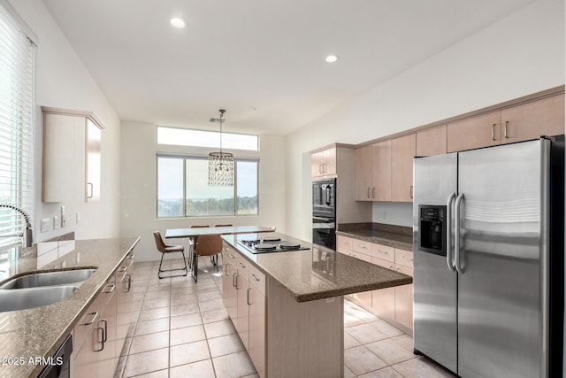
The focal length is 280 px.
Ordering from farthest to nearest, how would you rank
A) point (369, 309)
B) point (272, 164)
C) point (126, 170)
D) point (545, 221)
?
point (272, 164) > point (126, 170) > point (369, 309) > point (545, 221)

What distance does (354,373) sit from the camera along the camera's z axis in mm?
2213

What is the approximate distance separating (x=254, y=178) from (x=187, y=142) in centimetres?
178

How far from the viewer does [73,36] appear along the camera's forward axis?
275cm

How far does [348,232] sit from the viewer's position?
383cm

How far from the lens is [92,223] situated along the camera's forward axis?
381 cm

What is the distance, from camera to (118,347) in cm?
212

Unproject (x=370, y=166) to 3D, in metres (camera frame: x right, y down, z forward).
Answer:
(1.19, -0.30, 3.79)

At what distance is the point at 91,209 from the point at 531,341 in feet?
15.3

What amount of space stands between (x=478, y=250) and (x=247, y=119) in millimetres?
4645

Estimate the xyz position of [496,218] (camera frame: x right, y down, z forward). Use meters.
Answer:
(1.43, 0.20, 1.86)

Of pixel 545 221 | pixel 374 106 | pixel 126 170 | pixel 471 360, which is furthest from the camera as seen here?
pixel 126 170

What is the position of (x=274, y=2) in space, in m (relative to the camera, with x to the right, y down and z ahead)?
(-0.07, -1.54, 2.28)

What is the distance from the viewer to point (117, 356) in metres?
2.10

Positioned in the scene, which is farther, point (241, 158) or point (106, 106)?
point (241, 158)

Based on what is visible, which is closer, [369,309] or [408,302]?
[408,302]

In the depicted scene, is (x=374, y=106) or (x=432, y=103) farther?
(x=374, y=106)

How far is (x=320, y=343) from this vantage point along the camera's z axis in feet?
6.48

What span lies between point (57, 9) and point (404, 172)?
3699mm

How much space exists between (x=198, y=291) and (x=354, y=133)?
3409 mm

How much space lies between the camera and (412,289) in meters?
2.74

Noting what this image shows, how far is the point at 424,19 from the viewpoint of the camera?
2477 millimetres

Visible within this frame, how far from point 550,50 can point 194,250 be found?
4.86 meters
